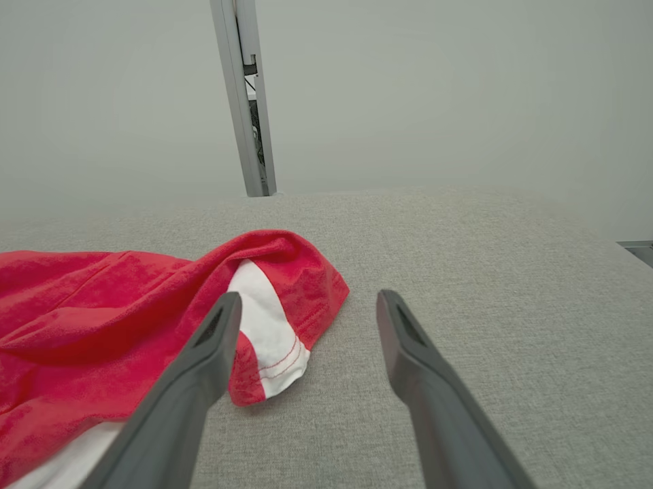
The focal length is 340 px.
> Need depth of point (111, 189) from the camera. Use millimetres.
Estimated at 698 millimetres.
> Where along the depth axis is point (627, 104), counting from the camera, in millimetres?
It's roughly 689 millimetres from the lens.
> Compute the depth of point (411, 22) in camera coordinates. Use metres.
Maybe 0.596 metres.
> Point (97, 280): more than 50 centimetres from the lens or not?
No
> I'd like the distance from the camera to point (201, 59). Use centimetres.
59.3 centimetres from the camera.
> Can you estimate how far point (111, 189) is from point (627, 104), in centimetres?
I'd say 105.6 centimetres.
